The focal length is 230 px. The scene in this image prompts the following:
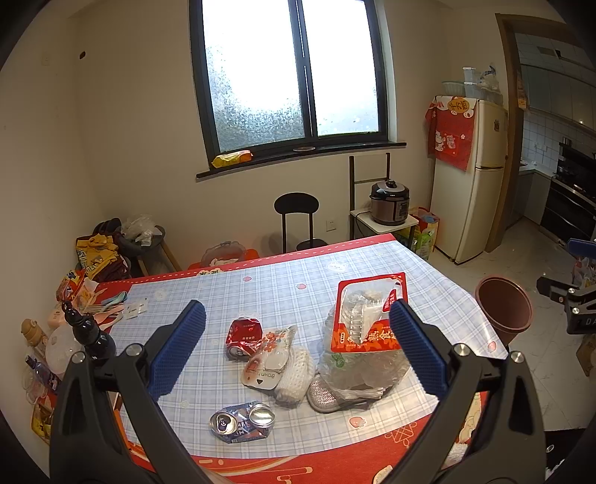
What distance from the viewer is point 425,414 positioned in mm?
297

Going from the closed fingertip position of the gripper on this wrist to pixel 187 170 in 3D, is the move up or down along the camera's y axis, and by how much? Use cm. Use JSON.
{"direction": "up", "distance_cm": 46.2}

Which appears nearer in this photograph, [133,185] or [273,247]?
[133,185]

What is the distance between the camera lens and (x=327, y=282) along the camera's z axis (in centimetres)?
67.7

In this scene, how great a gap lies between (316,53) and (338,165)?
87.0 centimetres

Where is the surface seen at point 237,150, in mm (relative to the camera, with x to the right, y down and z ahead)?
(-403, -584, 1409)

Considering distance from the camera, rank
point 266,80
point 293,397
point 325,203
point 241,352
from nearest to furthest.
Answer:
1. point 293,397
2. point 241,352
3. point 266,80
4. point 325,203

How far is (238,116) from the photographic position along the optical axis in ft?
4.32

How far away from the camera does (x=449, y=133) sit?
1.36 meters

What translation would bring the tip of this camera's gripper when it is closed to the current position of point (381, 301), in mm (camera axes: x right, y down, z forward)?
(142, 73, 234)

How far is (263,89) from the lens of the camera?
1.28m

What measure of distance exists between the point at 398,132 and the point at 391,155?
203 mm

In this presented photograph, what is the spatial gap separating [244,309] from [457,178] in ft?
5.75

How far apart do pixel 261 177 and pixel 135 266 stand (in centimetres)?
97.0

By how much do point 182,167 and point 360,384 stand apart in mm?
1418

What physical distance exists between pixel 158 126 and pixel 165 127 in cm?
4.4

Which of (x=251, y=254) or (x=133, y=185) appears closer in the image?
(x=133, y=185)

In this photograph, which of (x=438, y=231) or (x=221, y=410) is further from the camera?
(x=438, y=231)

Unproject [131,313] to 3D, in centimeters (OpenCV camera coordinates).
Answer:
(-57.2, 25.6, 60.2)

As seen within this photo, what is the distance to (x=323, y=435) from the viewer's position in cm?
30.7

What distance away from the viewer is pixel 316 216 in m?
1.71

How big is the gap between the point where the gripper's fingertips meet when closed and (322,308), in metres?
0.49

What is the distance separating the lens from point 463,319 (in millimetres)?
448

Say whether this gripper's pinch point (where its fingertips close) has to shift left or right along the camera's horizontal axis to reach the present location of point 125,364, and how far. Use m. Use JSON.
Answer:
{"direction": "left", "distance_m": 0.061}

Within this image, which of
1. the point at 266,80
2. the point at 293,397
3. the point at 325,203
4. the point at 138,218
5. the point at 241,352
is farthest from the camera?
the point at 325,203

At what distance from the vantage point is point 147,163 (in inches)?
45.22

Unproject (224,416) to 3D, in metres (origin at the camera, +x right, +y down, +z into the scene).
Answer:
(-0.143, 0.343, 0.327)
